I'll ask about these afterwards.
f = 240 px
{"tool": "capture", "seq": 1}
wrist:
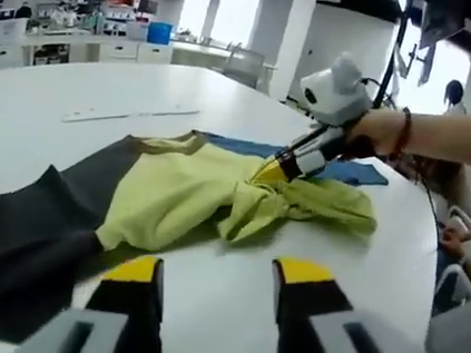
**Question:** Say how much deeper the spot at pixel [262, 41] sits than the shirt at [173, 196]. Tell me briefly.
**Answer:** Something like 368.3 cm.

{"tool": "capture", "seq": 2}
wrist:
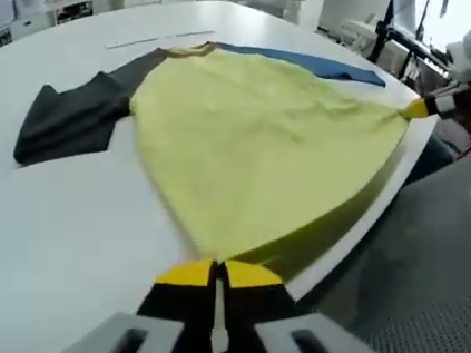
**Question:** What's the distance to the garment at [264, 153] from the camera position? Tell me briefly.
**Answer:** Depth: 24.1 cm.

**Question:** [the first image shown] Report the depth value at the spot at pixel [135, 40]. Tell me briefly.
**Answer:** 205.3 cm, roughly.

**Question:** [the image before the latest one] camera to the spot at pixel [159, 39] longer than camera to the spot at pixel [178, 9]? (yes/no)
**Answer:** No

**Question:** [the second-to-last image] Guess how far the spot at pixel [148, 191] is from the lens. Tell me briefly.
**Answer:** Looks like 24.9 cm.

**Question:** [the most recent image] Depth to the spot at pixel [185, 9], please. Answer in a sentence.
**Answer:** It's 74.9 cm away.

